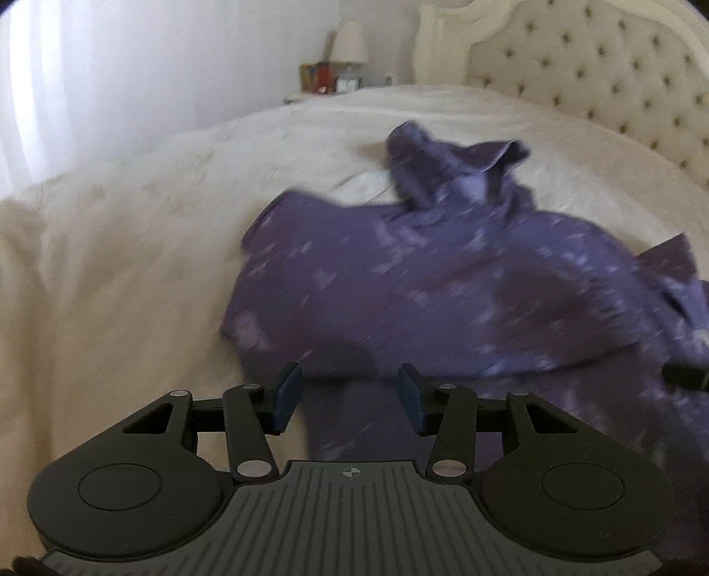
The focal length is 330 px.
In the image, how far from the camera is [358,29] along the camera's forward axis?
1196 mm

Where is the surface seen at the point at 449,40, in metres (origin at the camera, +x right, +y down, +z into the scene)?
(0.424, -1.096, 1.050)

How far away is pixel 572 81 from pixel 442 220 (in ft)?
3.893

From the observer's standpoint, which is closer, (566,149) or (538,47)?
(566,149)

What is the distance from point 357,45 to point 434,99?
701 millimetres

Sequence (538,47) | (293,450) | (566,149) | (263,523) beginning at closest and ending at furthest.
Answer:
(263,523) < (293,450) < (566,149) < (538,47)

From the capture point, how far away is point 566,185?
0.497m

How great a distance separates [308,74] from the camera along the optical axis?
128.3 cm

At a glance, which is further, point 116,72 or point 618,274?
point 116,72

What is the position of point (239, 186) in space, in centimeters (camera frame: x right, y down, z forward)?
(-13.1, -13.0, 36.0)

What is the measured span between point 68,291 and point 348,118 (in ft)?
2.033

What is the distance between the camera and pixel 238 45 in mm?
1008

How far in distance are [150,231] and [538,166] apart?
0.671 m

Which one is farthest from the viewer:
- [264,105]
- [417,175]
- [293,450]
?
[264,105]

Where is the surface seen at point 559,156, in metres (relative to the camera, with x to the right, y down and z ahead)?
(0.502, -0.339, 0.629)

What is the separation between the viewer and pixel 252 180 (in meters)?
0.376

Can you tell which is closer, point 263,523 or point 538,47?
point 263,523

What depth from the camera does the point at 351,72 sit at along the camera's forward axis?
1370mm

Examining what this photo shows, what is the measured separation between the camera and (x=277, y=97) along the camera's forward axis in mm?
1317

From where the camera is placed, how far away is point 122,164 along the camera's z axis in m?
0.395

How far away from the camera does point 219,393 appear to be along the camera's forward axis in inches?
6.75

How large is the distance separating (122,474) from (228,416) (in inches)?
1.42

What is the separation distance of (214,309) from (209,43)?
1290 mm
